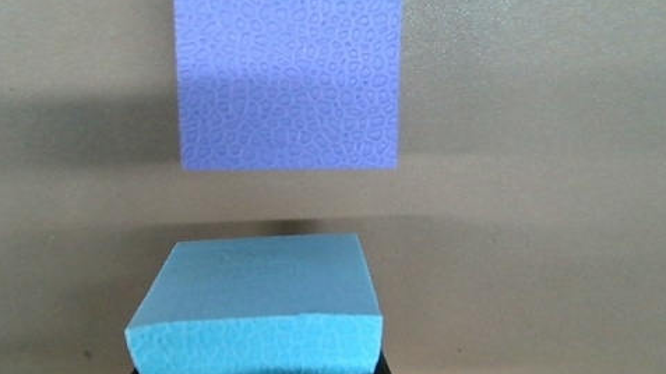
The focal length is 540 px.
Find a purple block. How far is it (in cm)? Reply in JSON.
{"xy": [288, 57], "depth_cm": 13.3}
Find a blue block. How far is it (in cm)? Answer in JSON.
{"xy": [260, 348], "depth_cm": 12.9}
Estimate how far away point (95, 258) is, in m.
0.210
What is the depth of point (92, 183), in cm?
20.4
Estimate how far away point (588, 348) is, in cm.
21.8
